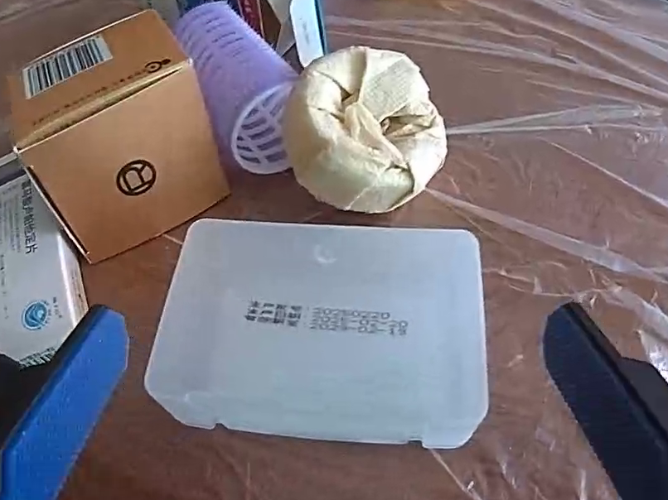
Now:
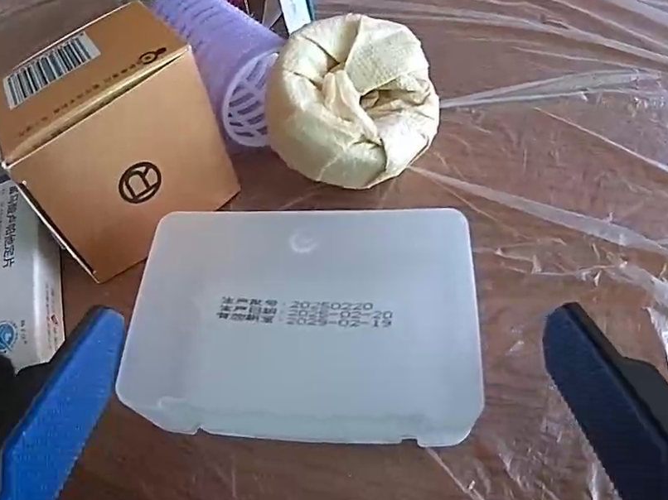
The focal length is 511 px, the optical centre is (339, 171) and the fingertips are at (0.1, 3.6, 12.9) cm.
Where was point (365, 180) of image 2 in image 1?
[390, 203]
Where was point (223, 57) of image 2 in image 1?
[238, 83]
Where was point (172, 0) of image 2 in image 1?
[197, 20]
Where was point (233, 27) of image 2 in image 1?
[251, 54]
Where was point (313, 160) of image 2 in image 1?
[348, 189]
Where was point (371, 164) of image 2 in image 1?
[399, 188]
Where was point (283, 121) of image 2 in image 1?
[315, 156]
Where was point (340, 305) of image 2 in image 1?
[359, 313]
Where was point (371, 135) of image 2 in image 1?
[398, 160]
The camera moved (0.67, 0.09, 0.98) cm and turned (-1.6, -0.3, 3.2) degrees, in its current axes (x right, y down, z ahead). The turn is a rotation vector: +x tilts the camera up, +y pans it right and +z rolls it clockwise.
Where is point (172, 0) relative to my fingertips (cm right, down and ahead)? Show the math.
In image 1: (197, 20)
Lens distortion: too large to triangulate
Estimated depth: about 17.9 cm
Right of the camera: about -6.3 cm
Down from the camera: about -6.5 cm
Offset = (right, down, depth) - fingertips = (-6.3, -6.5, 17.9) - (0.1, 3.6, 12.9) = (-6.4, -10.1, 5.0) cm
Between the fingers? no
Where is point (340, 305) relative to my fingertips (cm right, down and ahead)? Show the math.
In image 1: (359, 313)
Lens distortion: small
Without the rotation = (359, 313) rotated by (1.6, 0.3, -3.2) degrees = (369, 296)
Parallax in x = 369 - 340 = 29 px
Pixels from centre = 369 - 339 = 30 px
Depth = (focal length * move right - pixels from centre * move ahead) / parallax = (511 * 0.67 - 30 * 0.98) / 29 = (342.37 - 29.4) / 29 = 312.97 / 29 = 10.8 cm
Right of the camera = (x - centre x) * depth / focal length = (340 - 339) * 10.8 / 511 = 0.0 cm
Down from the camera = (y - centre y) * depth / focal length = (305 - 171) * 10.8 / 511 = 2.8 cm
Offset = (right, down, depth) - fingertips = (0.0, 2.8, 10.8) - (0.1, 3.6, 12.9) = (-0.1, -0.8, -2.1) cm
Between the fingers? maybe
